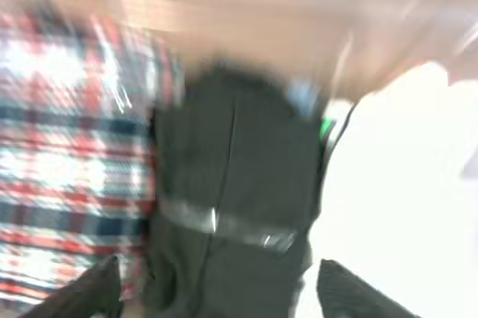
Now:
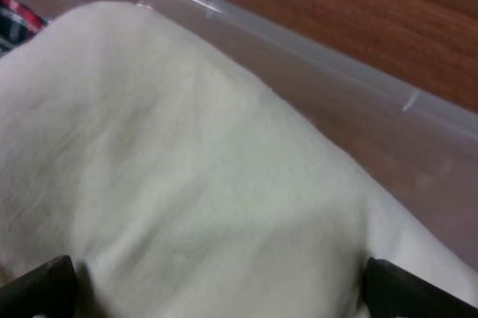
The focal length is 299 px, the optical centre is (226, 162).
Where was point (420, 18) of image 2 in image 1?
out of view
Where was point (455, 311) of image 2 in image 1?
on the gripper
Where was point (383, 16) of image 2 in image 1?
out of view
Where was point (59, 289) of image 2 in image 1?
on the gripper
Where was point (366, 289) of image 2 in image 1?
on the gripper
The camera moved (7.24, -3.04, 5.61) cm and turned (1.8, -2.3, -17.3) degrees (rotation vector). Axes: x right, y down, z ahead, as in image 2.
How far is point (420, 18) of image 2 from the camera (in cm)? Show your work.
In image 1: out of view, so can't triangulate
Depth: about 25.2 cm
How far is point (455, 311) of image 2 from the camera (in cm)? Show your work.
In image 1: it moves with the camera, so can't triangulate
Depth: about 6.2 cm
